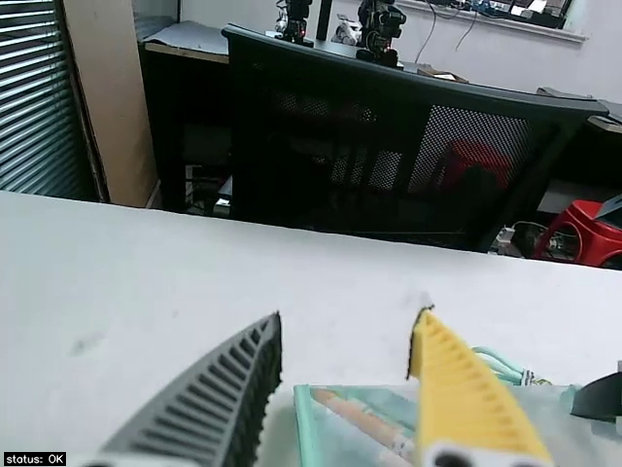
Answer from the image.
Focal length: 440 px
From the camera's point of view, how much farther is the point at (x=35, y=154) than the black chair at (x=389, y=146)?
24.8 cm
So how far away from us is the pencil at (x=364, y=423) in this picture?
27.3 cm
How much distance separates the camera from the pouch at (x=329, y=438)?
26.5 cm
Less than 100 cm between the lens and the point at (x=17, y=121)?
yes
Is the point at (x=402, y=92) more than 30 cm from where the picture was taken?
yes
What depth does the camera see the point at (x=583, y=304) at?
47.6 cm
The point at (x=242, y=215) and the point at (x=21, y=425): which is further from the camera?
the point at (x=242, y=215)
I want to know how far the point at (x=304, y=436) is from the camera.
26.2 cm
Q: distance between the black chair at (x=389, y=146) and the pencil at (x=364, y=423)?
37.9 cm
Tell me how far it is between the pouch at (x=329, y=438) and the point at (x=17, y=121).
77.9 cm
